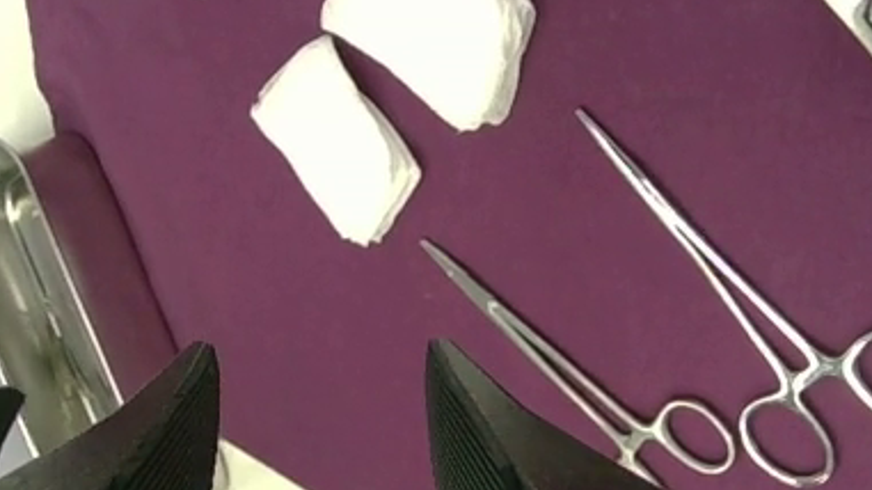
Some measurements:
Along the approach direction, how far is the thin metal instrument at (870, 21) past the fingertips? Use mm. 94
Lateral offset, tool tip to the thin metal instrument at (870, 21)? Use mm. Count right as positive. +128
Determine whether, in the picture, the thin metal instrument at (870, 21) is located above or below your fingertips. above
